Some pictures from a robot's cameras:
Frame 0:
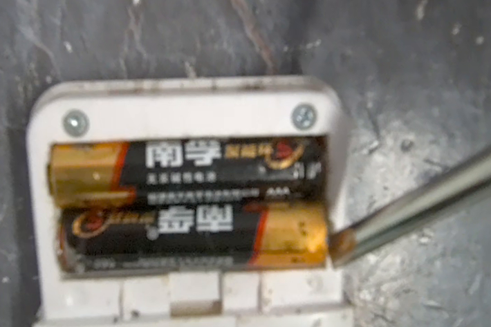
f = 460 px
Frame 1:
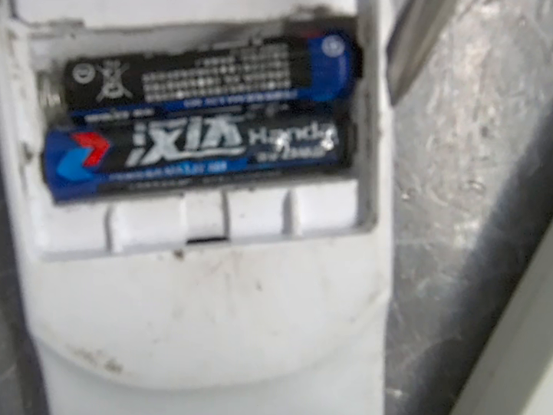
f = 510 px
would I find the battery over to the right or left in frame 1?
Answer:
Left
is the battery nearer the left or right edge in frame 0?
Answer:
Left
